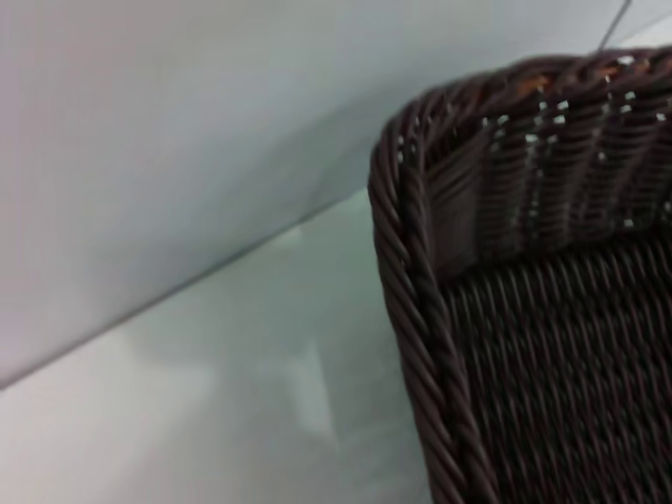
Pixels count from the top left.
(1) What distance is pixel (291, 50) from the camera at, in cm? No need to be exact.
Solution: 20
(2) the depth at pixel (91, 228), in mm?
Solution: 215
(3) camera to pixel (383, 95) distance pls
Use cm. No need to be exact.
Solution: 25
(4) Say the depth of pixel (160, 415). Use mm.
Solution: 277
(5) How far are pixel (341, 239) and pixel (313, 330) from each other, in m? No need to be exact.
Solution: 0.05
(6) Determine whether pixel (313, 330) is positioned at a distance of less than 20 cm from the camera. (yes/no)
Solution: No
